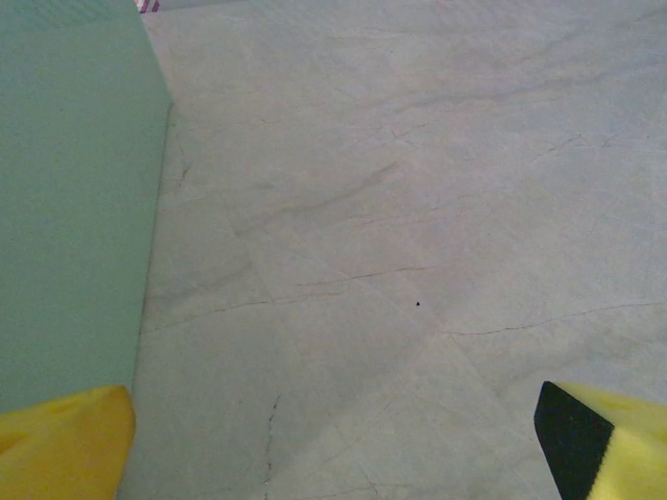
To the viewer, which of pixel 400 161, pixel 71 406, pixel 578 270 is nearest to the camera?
pixel 71 406

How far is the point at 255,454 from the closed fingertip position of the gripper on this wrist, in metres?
0.069

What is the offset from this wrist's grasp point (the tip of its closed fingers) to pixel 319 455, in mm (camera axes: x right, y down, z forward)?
(-5, 36, 48)

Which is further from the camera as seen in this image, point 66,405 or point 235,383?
point 235,383

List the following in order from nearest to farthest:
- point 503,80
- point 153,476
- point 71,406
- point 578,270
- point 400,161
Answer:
point 71,406, point 153,476, point 578,270, point 400,161, point 503,80

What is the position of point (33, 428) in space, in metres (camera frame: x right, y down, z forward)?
(-0.051, 0.031, 0.071)

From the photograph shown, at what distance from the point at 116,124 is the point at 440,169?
15.9 centimetres

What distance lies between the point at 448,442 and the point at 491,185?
0.413ft

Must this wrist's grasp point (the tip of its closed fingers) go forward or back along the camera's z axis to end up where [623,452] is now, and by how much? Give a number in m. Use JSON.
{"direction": "back", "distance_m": 0.025}

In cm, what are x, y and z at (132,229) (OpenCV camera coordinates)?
(-9.0, -1.0, 18.7)

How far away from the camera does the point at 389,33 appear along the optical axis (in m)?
0.312

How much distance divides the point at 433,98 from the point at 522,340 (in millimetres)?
164

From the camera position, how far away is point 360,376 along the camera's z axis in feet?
0.512

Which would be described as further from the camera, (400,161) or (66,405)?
(400,161)

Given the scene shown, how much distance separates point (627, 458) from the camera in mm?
67

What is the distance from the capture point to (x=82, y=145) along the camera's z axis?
148 mm

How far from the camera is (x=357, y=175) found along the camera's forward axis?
22.3 centimetres

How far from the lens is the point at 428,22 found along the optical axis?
316mm

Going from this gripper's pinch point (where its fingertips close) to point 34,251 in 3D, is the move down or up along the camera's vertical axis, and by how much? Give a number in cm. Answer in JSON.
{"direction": "up", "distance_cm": 3.5}

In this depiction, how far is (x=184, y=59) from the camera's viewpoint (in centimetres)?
32.8

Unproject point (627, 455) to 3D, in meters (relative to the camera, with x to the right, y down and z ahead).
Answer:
(0.049, 0.034, 0.067)

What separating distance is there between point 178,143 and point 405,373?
0.201 m

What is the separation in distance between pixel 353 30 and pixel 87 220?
0.868 feet

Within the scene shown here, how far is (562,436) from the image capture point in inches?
3.33

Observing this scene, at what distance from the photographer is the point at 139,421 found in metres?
0.156

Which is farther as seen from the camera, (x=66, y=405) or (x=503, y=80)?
(x=503, y=80)

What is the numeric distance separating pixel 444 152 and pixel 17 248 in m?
0.195
